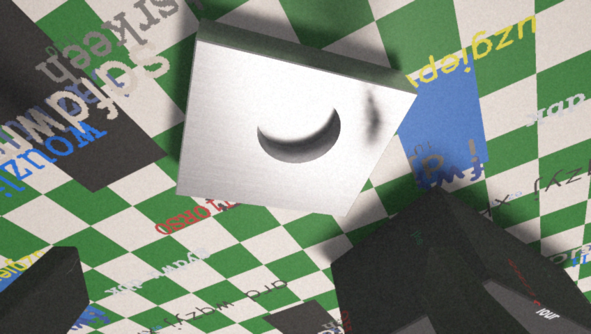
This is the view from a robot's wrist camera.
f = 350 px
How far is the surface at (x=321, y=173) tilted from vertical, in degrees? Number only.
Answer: 90
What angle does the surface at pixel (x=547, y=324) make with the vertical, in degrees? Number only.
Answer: 90
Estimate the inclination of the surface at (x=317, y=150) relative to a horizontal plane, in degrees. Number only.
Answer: 90
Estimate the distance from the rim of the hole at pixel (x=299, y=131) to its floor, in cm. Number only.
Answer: 1.0
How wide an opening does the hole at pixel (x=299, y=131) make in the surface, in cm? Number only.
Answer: 2.8
